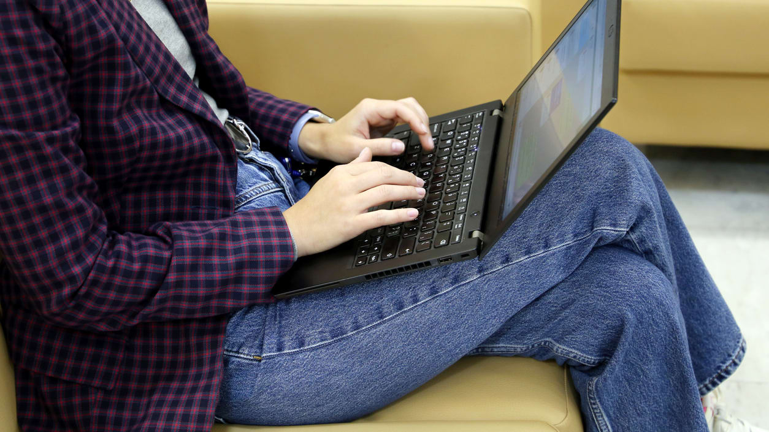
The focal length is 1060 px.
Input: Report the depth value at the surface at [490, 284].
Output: ~107.2 centimetres
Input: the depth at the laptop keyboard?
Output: ~115.3 centimetres
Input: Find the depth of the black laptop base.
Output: ~110.1 centimetres
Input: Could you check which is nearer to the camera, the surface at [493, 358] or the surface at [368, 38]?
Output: the surface at [493, 358]
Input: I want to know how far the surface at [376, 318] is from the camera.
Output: ~106.7 centimetres
